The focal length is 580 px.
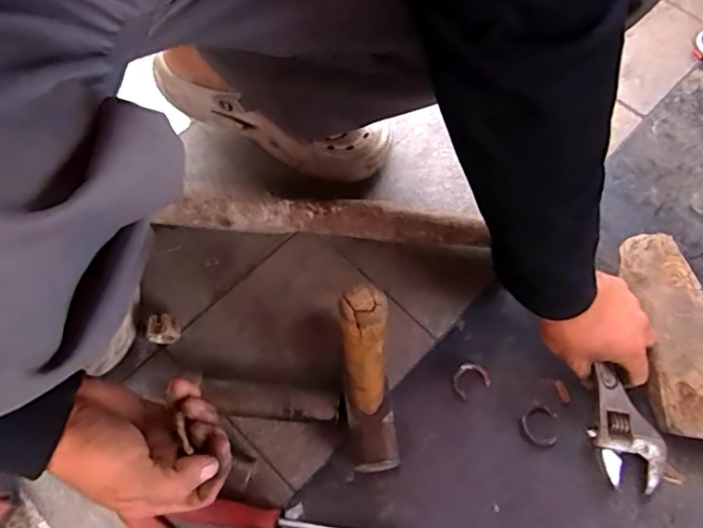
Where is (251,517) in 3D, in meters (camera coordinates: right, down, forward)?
(-0.089, 0.228, 0.539)

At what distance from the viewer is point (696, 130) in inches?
27.70

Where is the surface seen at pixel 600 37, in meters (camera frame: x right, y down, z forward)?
(0.138, -0.125, 0.307)

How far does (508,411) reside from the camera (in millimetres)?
576

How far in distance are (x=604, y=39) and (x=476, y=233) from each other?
29.8 centimetres

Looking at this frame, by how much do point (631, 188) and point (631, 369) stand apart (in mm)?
267

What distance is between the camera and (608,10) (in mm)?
295

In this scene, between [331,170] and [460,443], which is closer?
[460,443]

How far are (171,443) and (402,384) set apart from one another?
0.235 metres

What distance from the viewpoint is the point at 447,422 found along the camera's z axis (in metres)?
0.576

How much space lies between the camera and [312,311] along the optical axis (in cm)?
62.6

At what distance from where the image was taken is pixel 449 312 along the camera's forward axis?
0.621 metres

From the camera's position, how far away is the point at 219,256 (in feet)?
2.156

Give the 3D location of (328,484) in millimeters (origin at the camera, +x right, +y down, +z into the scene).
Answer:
(-21, 208, 559)

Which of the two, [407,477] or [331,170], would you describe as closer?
[407,477]

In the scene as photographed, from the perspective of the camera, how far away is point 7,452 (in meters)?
0.376

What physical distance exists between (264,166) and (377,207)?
174 mm

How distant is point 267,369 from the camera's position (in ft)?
1.977

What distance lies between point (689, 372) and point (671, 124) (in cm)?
34.2

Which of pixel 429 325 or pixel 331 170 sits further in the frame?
pixel 331 170
